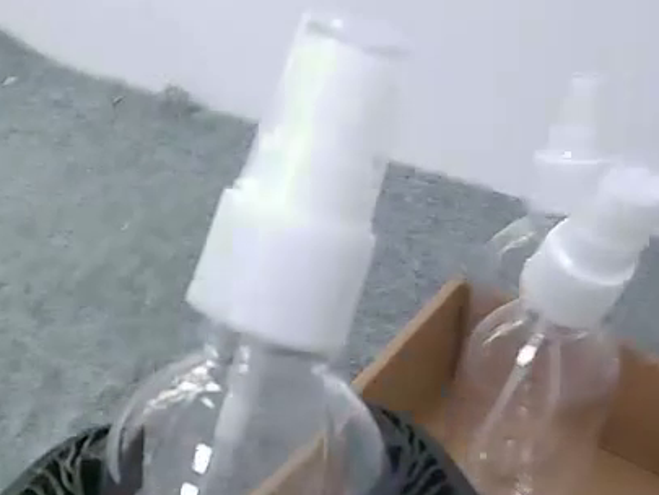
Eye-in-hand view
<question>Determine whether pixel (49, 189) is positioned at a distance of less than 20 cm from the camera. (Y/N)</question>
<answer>N.</answer>
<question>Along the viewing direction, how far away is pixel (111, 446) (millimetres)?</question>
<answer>109 mm.</answer>
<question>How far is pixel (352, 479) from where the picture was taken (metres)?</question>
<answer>0.113 m.</answer>
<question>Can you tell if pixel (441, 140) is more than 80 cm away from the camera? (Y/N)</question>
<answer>N.</answer>
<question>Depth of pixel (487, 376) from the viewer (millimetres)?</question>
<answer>220 mm.</answer>
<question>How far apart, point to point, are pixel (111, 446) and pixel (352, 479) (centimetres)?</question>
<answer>3.7 cm.</answer>
